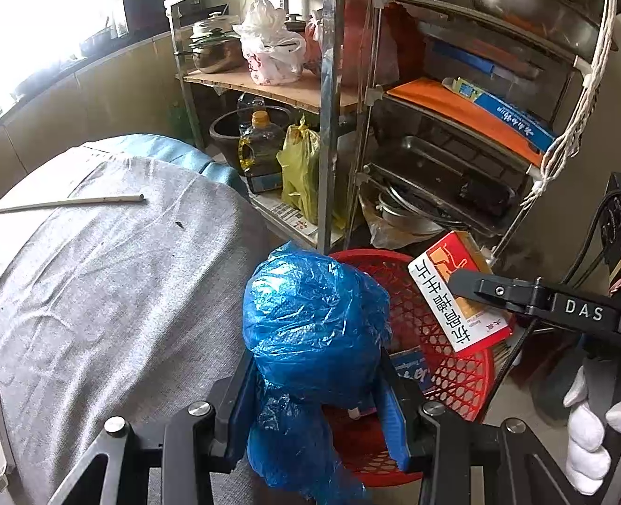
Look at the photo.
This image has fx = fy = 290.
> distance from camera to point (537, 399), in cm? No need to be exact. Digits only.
62
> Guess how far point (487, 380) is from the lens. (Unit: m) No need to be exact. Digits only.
0.22
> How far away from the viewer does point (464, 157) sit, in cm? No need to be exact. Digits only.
68
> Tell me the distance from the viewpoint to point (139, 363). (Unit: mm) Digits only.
178
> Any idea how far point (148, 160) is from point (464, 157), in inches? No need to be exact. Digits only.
29
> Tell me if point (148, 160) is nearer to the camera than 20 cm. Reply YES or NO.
NO
